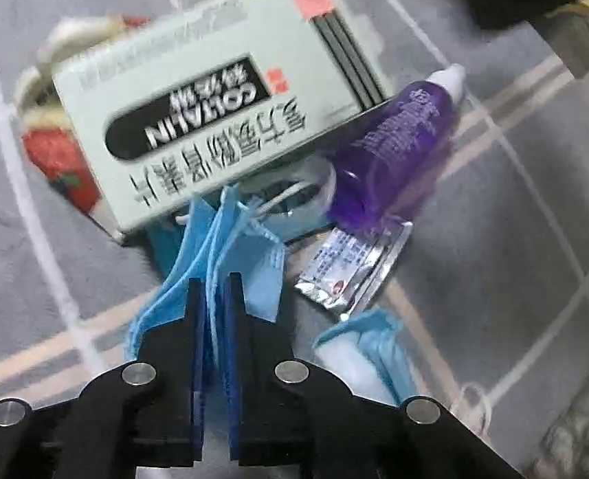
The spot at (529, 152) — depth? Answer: ~23.4 cm
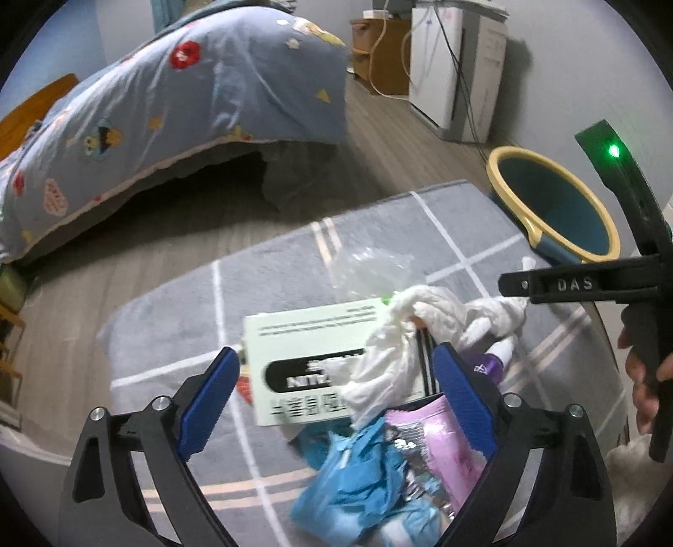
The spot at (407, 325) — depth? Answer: ~14.0 cm
